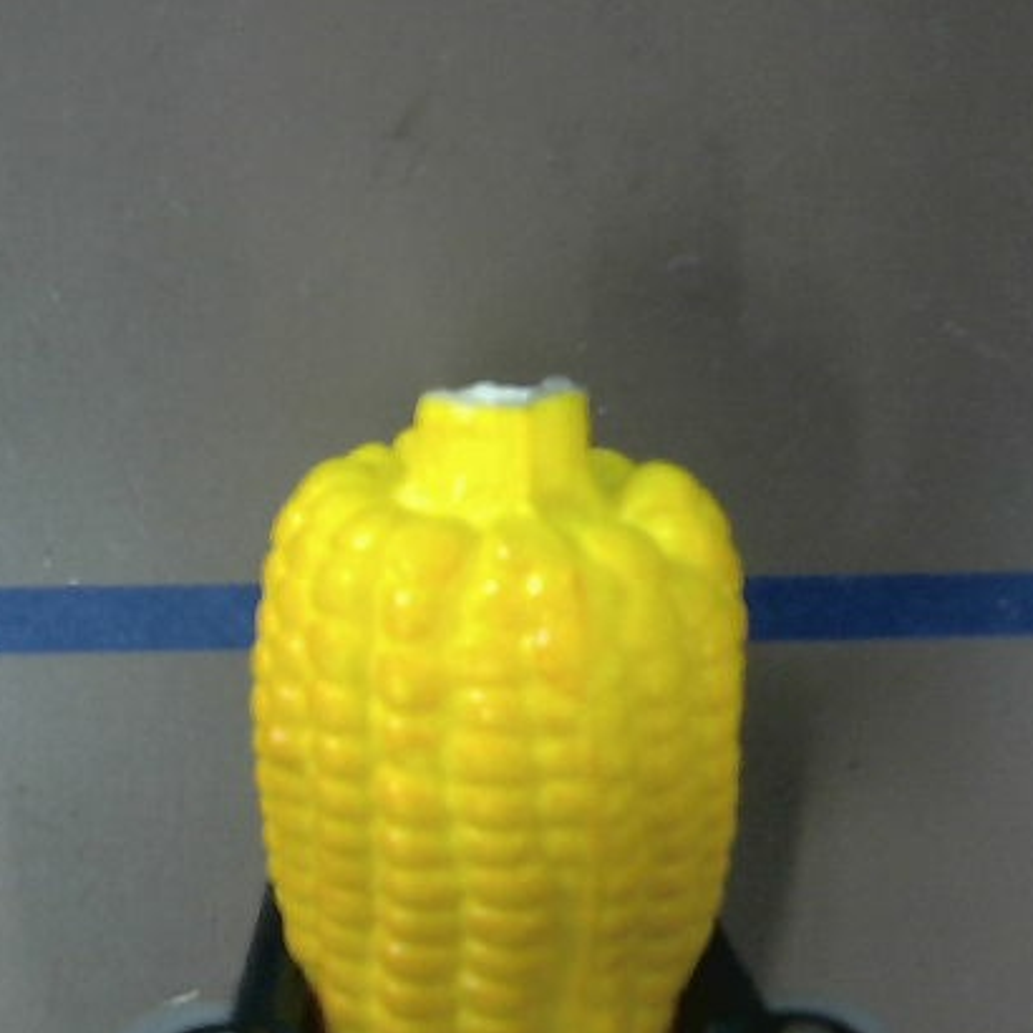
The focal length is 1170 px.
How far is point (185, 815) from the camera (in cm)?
17.6
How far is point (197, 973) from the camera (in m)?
0.18
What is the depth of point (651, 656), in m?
0.11
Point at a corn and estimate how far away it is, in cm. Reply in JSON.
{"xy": [500, 656], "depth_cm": 11.0}
